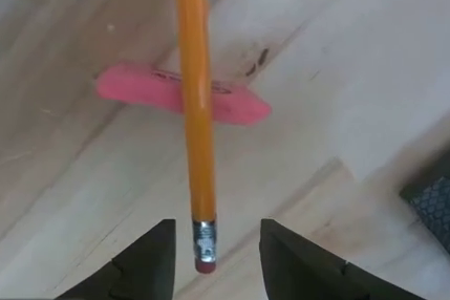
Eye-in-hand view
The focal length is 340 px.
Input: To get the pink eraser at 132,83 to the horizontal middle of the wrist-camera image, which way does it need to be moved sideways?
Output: Right
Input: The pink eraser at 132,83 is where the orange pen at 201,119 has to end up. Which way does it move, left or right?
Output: Left
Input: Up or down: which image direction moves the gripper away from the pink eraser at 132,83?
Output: Down
